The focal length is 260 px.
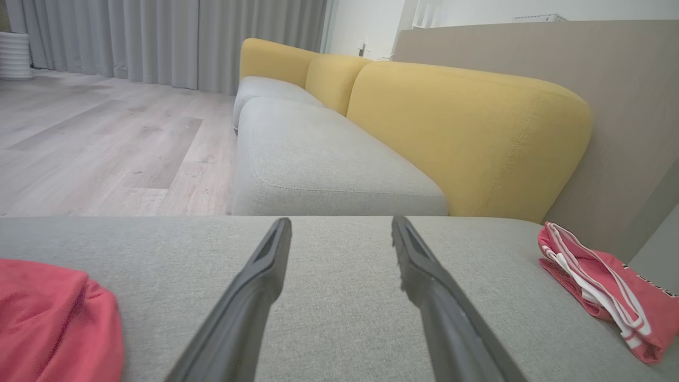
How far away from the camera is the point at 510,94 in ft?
2.157

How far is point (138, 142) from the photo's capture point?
1413mm

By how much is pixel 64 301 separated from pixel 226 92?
12.197ft

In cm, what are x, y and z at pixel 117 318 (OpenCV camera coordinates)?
(-15.1, 7.9, 16.9)

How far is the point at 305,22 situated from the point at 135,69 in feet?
6.868

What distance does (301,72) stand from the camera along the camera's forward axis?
257.5 cm

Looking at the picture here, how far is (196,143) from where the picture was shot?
1594mm

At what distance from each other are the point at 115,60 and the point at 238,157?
3.286 m

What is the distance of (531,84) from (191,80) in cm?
359.0

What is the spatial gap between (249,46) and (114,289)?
2.820 meters

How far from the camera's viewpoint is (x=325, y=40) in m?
3.132

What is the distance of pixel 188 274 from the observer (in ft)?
0.798

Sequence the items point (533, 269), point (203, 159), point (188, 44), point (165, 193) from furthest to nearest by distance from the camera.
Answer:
point (188, 44), point (203, 159), point (165, 193), point (533, 269)

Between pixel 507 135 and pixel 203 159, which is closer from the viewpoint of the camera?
pixel 507 135

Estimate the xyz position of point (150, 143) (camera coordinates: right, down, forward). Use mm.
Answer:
(-1066, -334, 1437)

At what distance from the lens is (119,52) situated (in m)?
2.763

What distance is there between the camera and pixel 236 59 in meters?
3.170

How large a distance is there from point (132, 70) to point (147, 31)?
0.469 metres

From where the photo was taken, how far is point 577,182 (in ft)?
2.422

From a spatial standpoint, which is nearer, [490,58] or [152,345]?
[152,345]

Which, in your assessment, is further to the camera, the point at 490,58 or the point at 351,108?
the point at 351,108

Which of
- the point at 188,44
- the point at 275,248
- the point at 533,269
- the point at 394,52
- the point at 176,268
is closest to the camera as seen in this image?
the point at 275,248

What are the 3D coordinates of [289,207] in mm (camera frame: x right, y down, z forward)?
(-105, 10, 560)
